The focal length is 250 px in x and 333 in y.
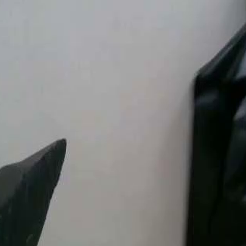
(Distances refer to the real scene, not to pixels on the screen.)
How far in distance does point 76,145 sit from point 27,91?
0.348ft

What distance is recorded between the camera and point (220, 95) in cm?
36.9

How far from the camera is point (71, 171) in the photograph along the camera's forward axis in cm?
46.9

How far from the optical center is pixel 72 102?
0.446 metres

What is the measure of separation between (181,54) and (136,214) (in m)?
0.239

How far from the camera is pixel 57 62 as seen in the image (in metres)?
0.435

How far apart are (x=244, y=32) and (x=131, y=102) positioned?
197mm

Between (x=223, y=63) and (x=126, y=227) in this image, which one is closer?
(x=223, y=63)

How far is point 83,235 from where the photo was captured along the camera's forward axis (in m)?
0.492

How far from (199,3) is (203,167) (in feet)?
0.662

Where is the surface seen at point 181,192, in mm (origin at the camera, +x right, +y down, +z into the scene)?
(114, 102, 475)

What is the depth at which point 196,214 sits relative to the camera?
0.413 metres

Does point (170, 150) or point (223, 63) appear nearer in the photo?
point (223, 63)

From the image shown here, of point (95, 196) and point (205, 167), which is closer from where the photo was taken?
point (205, 167)

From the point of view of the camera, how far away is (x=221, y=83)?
367mm

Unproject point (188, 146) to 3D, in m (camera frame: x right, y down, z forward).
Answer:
(0.123, 0.033, 0.459)

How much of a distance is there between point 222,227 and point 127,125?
8.40 inches

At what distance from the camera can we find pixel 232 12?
417 millimetres

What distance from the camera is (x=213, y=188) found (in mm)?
400

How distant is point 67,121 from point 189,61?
22.7 cm

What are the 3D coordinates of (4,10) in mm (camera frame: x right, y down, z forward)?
(-184, -132, 422)
